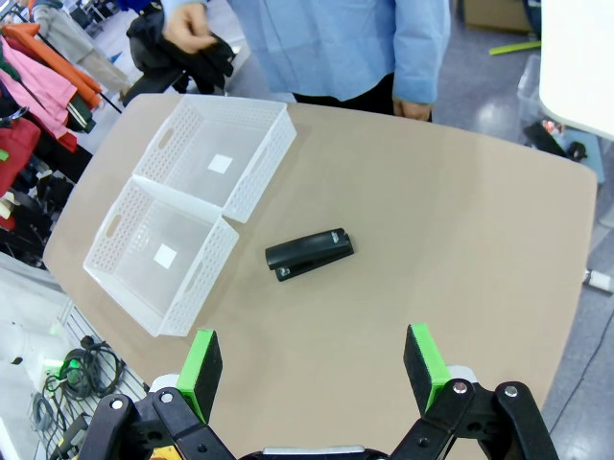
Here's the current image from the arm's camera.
Q: how long is the thing, the small black stapler near (293, 258)
I need it in cm. Digits only.
A: 11.5
